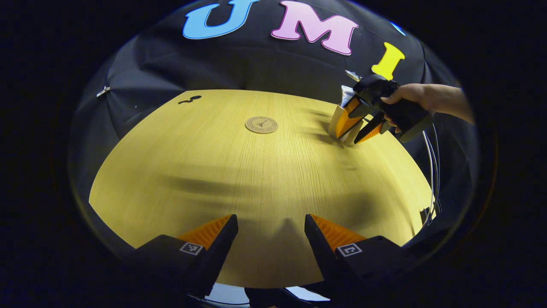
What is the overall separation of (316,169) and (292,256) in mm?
194

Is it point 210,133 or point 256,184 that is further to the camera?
point 210,133

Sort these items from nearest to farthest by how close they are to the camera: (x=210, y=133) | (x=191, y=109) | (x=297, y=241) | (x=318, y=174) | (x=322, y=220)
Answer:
(x=322, y=220) < (x=297, y=241) < (x=318, y=174) < (x=210, y=133) < (x=191, y=109)

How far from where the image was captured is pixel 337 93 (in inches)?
21.69

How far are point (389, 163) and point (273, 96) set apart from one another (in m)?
0.55

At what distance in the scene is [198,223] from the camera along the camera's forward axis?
0.503 feet

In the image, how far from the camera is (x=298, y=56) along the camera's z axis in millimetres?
413

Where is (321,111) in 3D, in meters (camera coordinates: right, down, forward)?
(0.202, -0.220, 0.516)

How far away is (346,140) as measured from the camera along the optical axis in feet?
1.08

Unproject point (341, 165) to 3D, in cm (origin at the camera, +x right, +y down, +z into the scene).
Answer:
(15.8, 2.1, 28.4)

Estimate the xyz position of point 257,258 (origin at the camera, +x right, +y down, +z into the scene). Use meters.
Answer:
(-0.019, 0.147, 0.130)

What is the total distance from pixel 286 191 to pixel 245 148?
13.6 centimetres

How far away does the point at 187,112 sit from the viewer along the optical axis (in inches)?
14.92

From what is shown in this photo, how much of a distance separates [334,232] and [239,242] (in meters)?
0.12

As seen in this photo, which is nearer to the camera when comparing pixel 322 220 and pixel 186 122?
pixel 322 220

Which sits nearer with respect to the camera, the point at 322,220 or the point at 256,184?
the point at 322,220

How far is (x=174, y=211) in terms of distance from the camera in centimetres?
15.6

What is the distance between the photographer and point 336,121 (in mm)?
346

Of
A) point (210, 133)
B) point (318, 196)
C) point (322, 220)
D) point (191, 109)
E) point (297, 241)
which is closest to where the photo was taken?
point (322, 220)

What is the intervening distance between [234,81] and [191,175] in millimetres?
552

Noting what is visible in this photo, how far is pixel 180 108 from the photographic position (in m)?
0.39

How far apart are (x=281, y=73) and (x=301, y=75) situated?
0.09 meters

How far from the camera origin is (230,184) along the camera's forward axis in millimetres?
217
